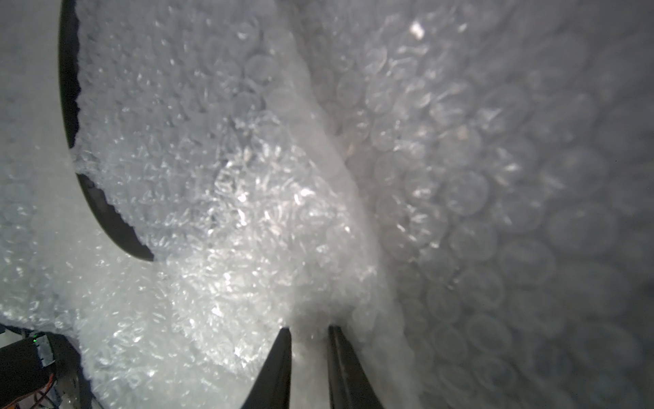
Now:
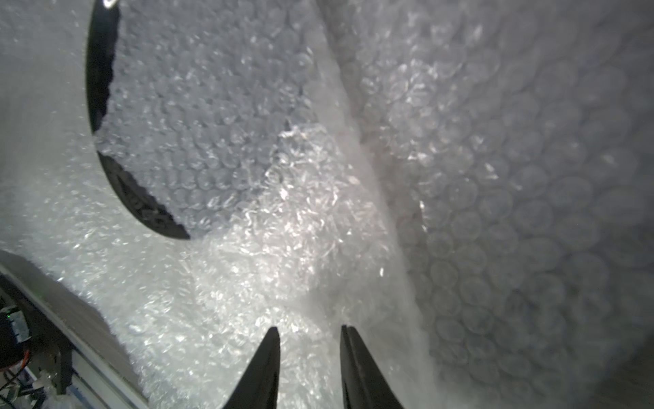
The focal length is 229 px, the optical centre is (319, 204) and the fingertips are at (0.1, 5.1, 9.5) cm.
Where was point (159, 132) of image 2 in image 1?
[118, 144]
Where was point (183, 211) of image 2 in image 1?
[144, 230]
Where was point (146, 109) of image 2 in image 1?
[106, 119]
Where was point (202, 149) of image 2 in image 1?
[155, 158]
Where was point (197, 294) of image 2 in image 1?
[174, 320]
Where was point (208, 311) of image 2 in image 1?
[185, 339]
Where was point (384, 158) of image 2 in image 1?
[364, 152]
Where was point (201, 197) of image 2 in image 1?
[160, 213]
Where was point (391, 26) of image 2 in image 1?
out of view
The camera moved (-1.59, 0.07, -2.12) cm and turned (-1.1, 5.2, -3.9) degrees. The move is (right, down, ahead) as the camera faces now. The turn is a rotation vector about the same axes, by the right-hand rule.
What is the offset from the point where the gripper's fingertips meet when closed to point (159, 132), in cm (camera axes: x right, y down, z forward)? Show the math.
In image 1: (118, 144)
Lens distortion: small
Without the rotation = (118, 144) rotated by (1.1, -5.2, 3.9) degrees = (82, 118)
Disparity in x = 82 - 159 = -77 px
Pixels from centre = 82 - 319 = -237 px
Depth = (focal length * move right - pixels from centre * move ahead) / disparity = (229 * (-1.59) - (-237) * (-2.12)) / (-77) = (-364.11 - 502.44) / (-77) = -866.55 / (-77) = 11.3 cm
Right of the camera: about -7.9 cm
Down from the camera: about -3.3 cm
Offset = (right, down, depth) - fingertips = (-7.9, -3.3, 11.3) - (0.1, 5.1, 9.5) = (-8.0, -8.4, 1.8) cm
Between the fingers? no
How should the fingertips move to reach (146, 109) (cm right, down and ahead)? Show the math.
In image 1: (106, 119)
Lens distortion: small
Without the rotation = (106, 119) rotated by (1.1, -5.2, 3.9) degrees = (69, 89)
Disparity in x = 69 - 146 = -77 px
Pixels from centre = 69 - 319 = -250 px
Depth = (focal length * move right - pixels from centre * move ahead) / disparity = (229 * (-1.59) - (-250) * (-2.12)) / (-77) = (-364.11 - 530) / (-77) = -894.11 / (-77) = 11.6 cm
Right of the camera: about -8.8 cm
Down from the camera: about -4.5 cm
Offset = (right, down, depth) - fingertips = (-8.8, -4.5, 11.6) - (0.1, 5.1, 9.5) = (-8.9, -9.6, 2.1) cm
Between the fingers? no
